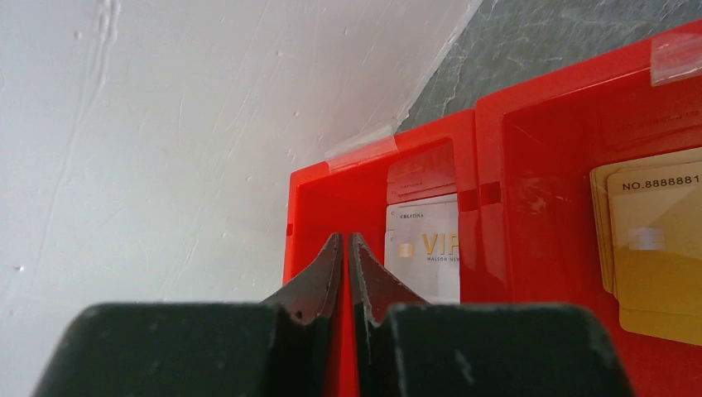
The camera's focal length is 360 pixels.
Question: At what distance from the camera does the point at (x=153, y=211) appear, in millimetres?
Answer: around 231 mm

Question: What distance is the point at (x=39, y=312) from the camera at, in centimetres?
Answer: around 24 cm

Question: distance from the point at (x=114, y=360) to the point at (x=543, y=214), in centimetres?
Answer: around 13 cm

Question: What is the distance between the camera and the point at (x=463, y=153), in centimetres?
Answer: around 13 cm

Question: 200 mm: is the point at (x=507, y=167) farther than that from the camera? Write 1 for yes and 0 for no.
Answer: 0

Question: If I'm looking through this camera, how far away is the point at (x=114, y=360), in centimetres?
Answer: around 3 cm

